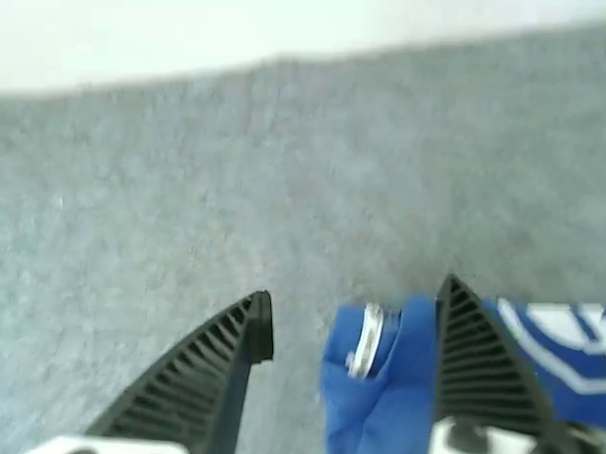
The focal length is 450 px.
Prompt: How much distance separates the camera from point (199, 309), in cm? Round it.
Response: approximately 26 centimeters

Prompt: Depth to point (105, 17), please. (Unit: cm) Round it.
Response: approximately 35 centimeters

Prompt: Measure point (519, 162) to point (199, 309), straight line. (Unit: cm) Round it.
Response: approximately 20 centimeters

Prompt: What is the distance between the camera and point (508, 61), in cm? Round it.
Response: approximately 27 centimeters

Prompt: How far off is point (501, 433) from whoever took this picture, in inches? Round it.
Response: approximately 3 inches

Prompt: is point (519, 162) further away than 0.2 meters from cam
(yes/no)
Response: yes

